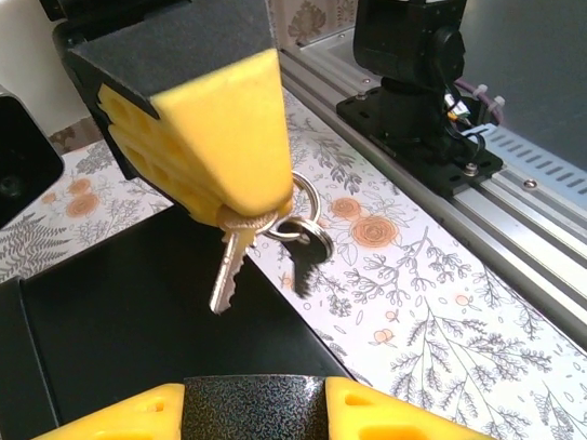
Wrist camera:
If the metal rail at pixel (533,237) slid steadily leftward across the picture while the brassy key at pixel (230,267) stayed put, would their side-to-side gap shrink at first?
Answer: yes
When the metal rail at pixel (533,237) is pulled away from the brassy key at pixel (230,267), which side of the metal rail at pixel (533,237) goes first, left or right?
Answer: right
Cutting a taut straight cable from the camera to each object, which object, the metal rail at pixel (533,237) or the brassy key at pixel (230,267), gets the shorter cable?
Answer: the brassy key
